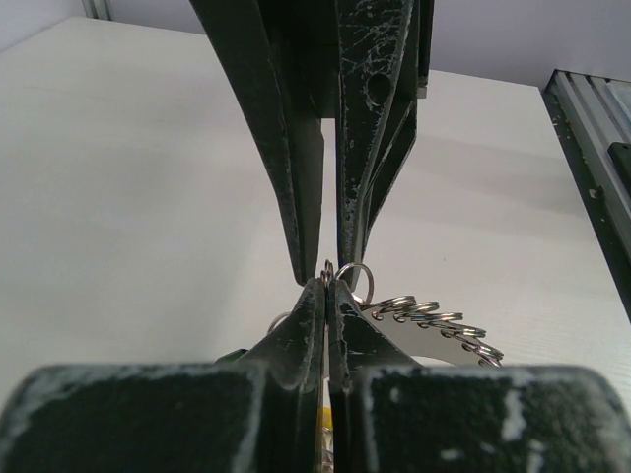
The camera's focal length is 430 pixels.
The point at <183, 68> has a depth from the camera of 56 centimetres.
The point at <500, 303> has a depth from the camera of 31 centimetres.
The point at <136, 271> has a depth from the camera of 32 centimetres.
The point at <272, 278> has a depth from the camera of 32 centimetres.
The point at <376, 180> has a depth from the camera of 18 centimetres.
